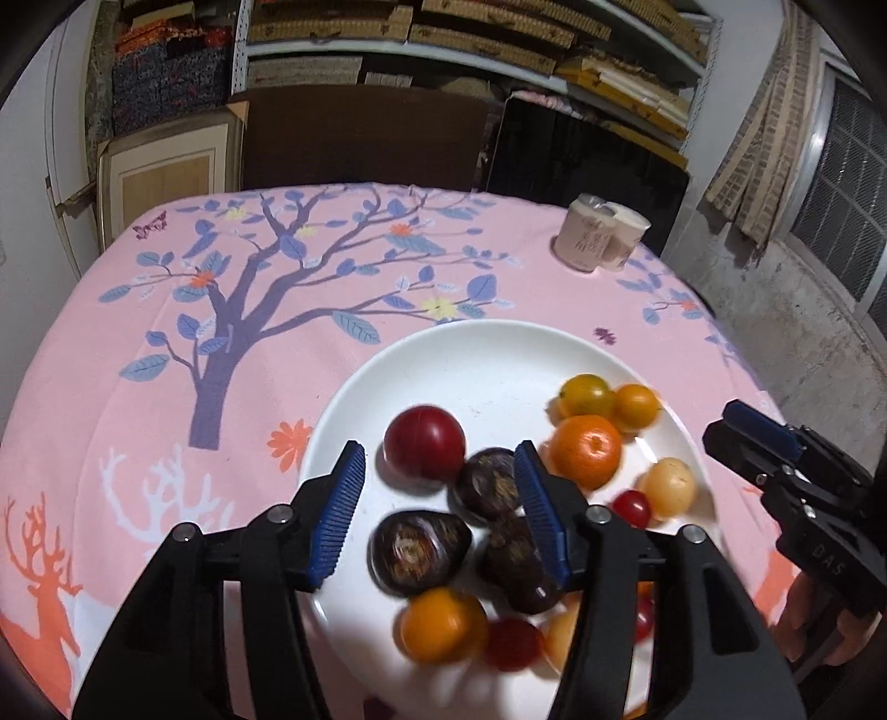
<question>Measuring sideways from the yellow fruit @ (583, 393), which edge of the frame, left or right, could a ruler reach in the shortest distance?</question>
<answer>right</answer>
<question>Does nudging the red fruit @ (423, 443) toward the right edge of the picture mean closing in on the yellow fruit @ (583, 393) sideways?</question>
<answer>yes</answer>
